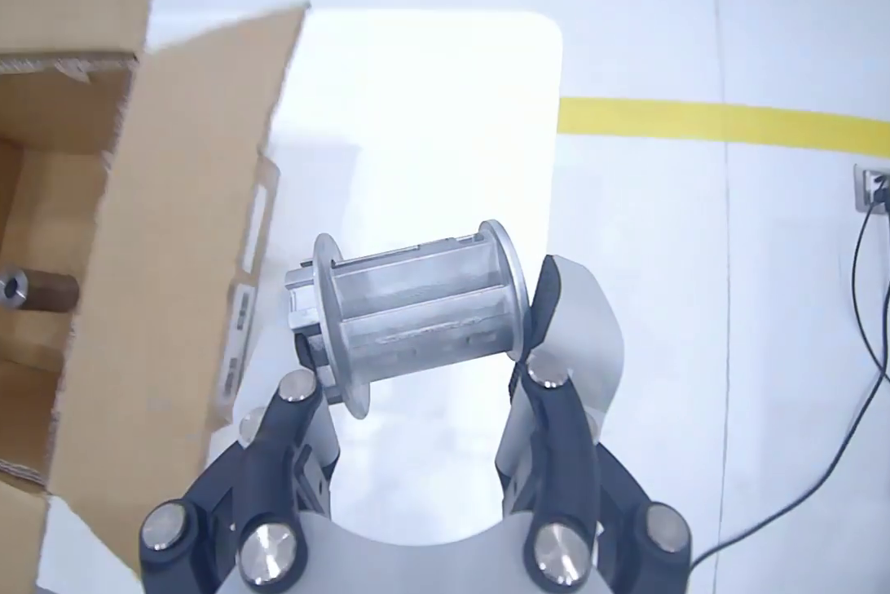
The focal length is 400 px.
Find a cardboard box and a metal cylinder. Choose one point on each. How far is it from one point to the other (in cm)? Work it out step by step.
Cardboard box: pixel (96, 158), depth ≈ 37.9 cm
Metal cylinder: pixel (16, 286), depth ≈ 33.2 cm
Offset across the image ≈ 12.8 cm
Depth offset = 37.9 − 33.2 = 4.7 cm
Straight-line distance = √(offset across the image² + depth offset²) = √(12.8² + 4.7²) = 13.6 cm
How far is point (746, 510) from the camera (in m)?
0.740
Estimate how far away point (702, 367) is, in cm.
78.3
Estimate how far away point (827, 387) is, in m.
0.743
